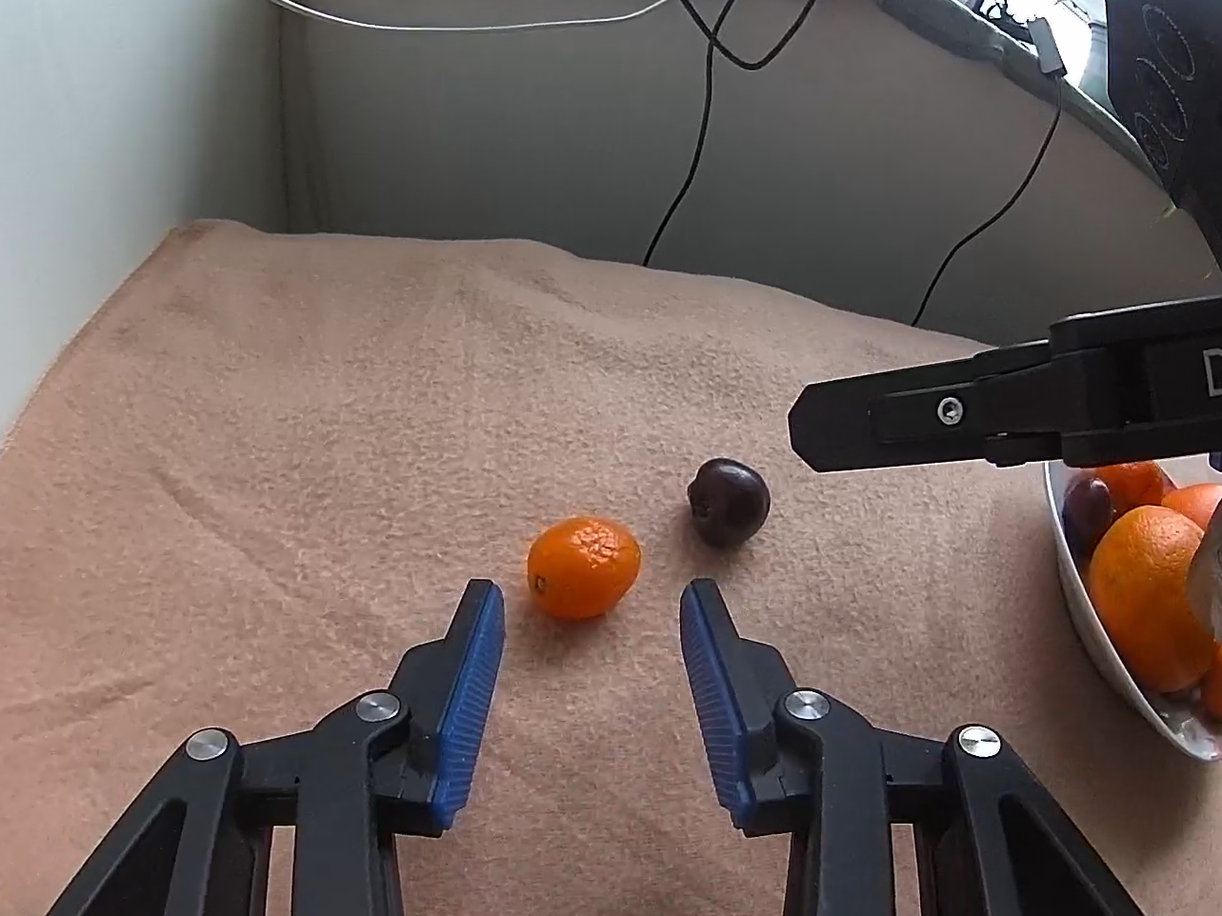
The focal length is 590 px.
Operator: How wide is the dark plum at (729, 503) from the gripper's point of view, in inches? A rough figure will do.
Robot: 1 in
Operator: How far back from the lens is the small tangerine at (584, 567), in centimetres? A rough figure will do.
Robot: 13 cm
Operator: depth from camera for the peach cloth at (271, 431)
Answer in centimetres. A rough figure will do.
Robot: 16 cm
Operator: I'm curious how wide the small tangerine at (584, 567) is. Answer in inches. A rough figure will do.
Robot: 1 in
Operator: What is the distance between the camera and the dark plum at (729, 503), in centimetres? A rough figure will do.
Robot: 16 cm
